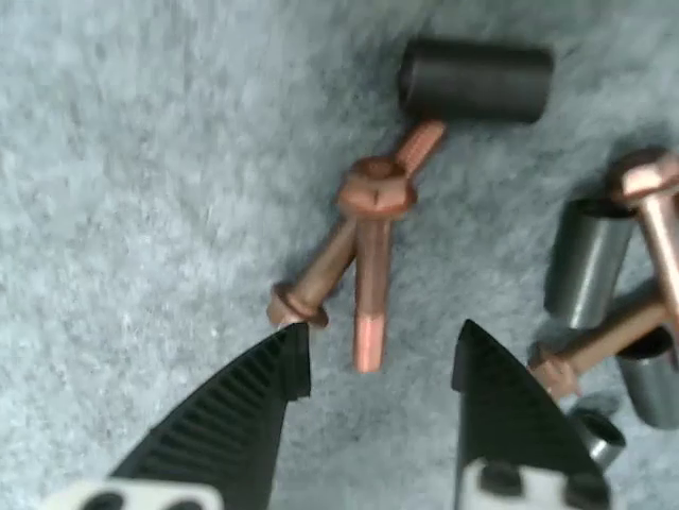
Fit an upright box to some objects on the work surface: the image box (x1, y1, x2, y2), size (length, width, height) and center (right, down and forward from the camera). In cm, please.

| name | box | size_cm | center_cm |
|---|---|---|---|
| gray metal cylinder | [544, 199, 634, 329] | [3.7, 1.5, 1.6] | [7.2, 0.1, 14.4] |

